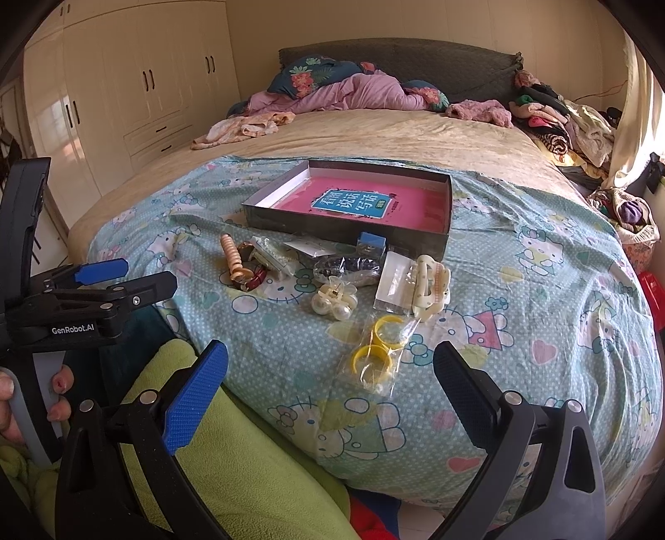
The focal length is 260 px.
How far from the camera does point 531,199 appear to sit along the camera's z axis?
41.7cm

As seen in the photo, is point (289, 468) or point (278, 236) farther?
point (278, 236)

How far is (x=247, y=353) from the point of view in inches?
9.89

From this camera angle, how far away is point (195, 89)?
180.7 centimetres

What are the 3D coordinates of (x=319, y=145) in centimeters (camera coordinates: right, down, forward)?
(-3.2, -40.3, 73.3)

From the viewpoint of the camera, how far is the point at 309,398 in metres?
0.22

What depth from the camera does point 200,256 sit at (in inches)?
13.96

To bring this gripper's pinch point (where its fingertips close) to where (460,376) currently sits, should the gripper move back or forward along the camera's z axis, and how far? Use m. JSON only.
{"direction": "back", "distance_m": 0.044}

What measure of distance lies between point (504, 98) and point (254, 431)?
2.33 meters

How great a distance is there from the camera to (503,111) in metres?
1.01

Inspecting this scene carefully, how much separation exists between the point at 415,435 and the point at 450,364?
13.8 cm

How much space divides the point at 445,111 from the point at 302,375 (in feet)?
5.57

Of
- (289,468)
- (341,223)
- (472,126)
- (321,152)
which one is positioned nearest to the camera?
(289,468)

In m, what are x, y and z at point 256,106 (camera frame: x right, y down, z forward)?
(-0.452, -1.028, 1.281)

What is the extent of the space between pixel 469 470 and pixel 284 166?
67.5cm

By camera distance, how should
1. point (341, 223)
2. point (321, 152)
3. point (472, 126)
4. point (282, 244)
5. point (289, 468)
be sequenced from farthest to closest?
point (472, 126) → point (321, 152) → point (282, 244) → point (341, 223) → point (289, 468)

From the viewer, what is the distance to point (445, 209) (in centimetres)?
37.9

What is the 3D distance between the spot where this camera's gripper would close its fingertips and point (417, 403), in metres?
0.12

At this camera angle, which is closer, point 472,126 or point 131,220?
point 131,220

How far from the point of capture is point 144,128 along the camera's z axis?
1.52m

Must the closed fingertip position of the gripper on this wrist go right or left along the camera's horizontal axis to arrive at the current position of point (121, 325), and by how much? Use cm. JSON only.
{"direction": "left", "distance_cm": 10.4}

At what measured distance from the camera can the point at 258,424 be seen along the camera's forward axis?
244 millimetres

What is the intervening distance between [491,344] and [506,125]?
150.1 cm

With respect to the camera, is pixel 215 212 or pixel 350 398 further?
pixel 215 212

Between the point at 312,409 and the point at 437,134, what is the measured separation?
3.162ft

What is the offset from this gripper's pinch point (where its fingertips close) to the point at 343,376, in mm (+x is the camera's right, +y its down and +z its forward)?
(11, 58, 89)

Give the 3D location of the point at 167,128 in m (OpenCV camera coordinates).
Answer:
(-1.520, -1.355, 1.736)
